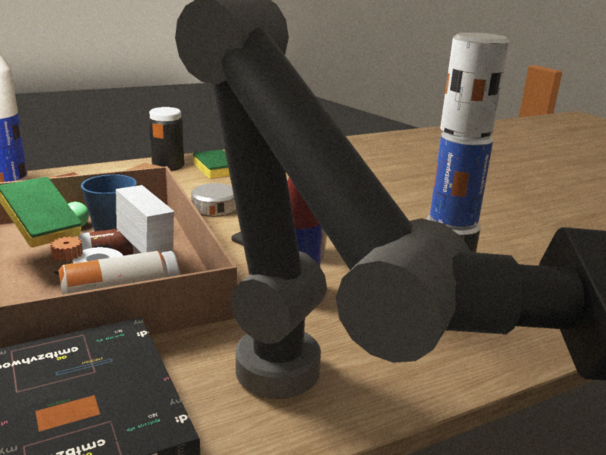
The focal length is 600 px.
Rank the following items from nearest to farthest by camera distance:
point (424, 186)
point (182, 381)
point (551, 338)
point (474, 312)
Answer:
point (474, 312), point (182, 381), point (551, 338), point (424, 186)

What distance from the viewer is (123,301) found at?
0.709m

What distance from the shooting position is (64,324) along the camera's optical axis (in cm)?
69.1

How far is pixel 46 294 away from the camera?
81.3 centimetres

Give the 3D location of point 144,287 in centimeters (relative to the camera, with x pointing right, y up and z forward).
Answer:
(-18.8, -7.0, 71.3)

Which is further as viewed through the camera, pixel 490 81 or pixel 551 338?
pixel 551 338

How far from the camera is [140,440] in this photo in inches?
20.81

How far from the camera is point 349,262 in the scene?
42.6 centimetres

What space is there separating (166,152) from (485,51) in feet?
2.450

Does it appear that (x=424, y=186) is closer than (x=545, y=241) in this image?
No

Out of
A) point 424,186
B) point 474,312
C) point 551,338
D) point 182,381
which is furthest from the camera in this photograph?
point 424,186

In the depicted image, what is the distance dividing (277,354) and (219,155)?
2.427ft

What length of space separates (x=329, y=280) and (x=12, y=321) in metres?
0.424

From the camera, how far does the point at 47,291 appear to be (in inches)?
32.27

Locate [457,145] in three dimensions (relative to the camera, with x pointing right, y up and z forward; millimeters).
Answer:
(194, 103, 758)

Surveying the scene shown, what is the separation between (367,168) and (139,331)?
0.361 meters

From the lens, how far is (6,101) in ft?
3.392

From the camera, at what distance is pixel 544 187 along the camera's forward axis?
4.217 feet

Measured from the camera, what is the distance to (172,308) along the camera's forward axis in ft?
2.429

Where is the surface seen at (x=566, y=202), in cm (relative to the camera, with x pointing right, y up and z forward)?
(53.0, 4.9, 121.0)

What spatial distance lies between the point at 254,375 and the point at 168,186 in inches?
20.94

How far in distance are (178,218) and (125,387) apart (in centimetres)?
47.9

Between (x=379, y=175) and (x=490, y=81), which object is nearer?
(x=490, y=81)
